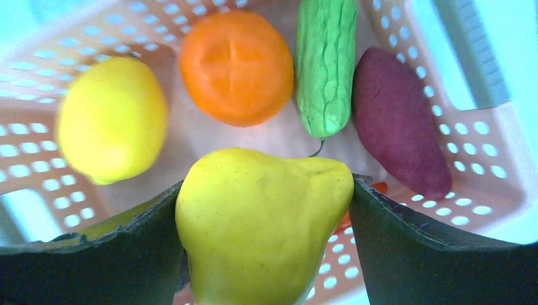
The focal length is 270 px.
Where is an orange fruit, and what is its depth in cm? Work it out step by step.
Location: (236, 63)
Edges: (184, 84), (290, 54)
Span in pixels = √((290 − 184)² + (84 − 54)²) = 110 px
Real span ≈ 7.6 cm
Depth = focal length × real span ÷ span in pixels = 270 × 7.6 ÷ 110 = 18.7 cm
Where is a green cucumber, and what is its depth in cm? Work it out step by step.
Location: (325, 63)
Edges: (295, 69), (353, 71)
Span in pixels = √((353 − 295)² + (71 − 69)²) = 58 px
Real span ≈ 4.0 cm
Depth = focal length × real span ÷ span in pixels = 270 × 4.0 ÷ 58 = 18.6 cm
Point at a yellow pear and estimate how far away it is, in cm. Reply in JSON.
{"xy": [263, 223], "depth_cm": 9.9}
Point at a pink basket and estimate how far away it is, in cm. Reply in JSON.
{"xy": [469, 159], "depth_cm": 18.0}
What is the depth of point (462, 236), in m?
0.07
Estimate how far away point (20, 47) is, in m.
0.15
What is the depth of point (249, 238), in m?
0.10
